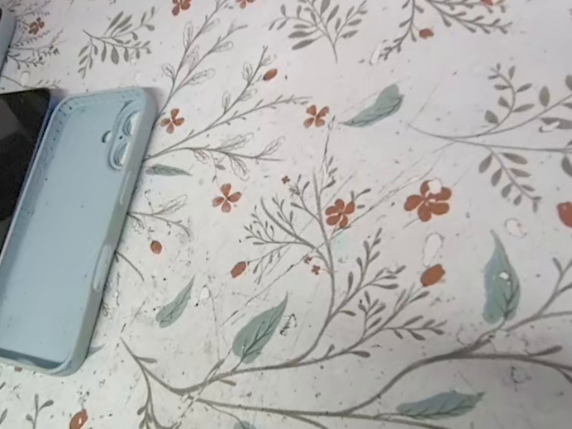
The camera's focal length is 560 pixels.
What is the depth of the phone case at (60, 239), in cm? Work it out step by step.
Physical size ≈ 15.5 cm
Edges: (23, 366), (105, 91)
Size in pixels = √((105 - 23)² + (366 - 91)²) = 287 px
Depth = focal length · physical size / size in pixels = 560 · 15.5 / 287 = 30.2 cm
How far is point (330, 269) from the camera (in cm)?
22.7
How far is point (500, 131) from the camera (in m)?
0.215
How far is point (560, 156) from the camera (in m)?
0.202
